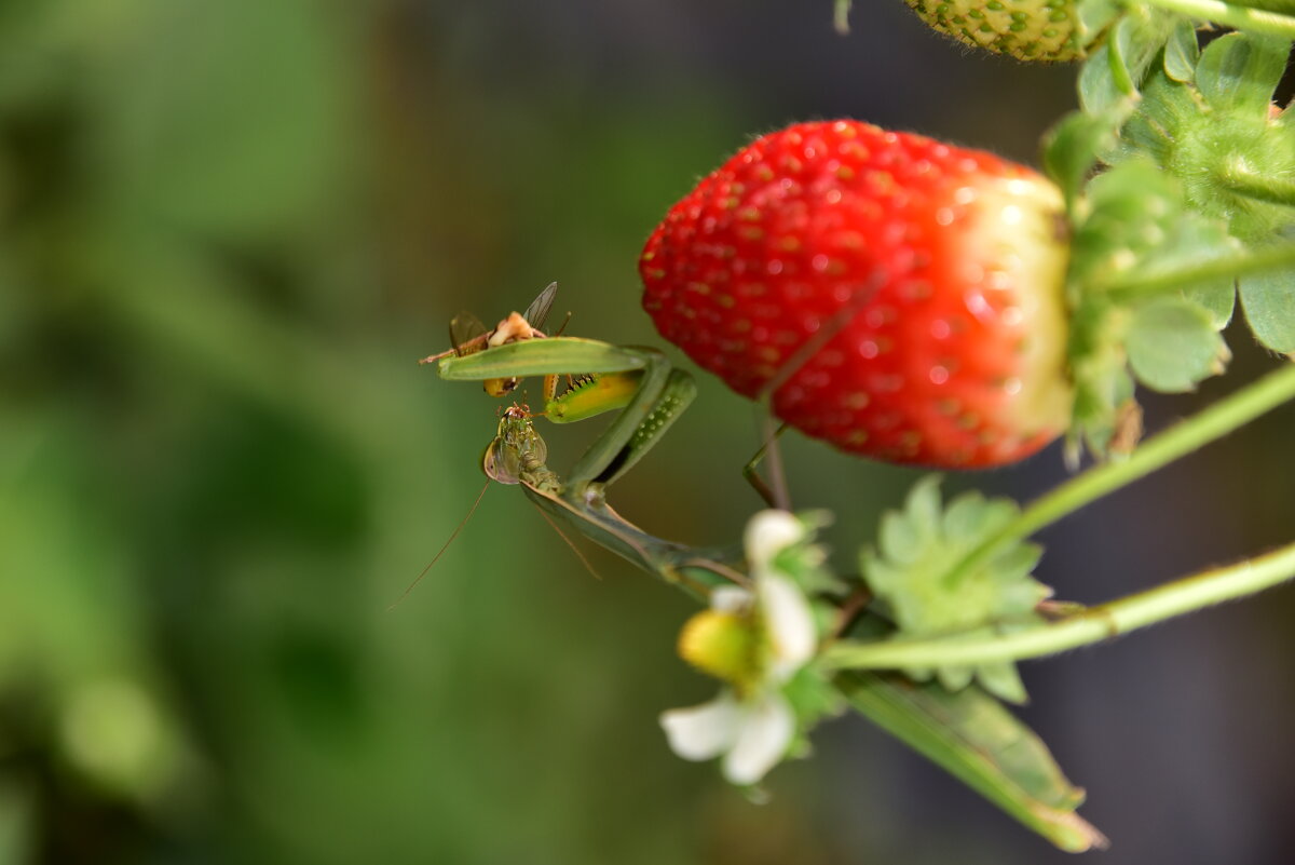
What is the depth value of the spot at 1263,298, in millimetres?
about 140 millimetres
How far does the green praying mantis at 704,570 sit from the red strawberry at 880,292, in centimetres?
about 2.8 centimetres
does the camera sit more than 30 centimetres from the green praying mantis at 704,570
no
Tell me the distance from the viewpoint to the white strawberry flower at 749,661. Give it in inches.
about 4.5 inches
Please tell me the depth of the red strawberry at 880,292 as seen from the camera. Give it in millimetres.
about 119 millimetres
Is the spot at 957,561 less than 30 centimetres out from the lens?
yes
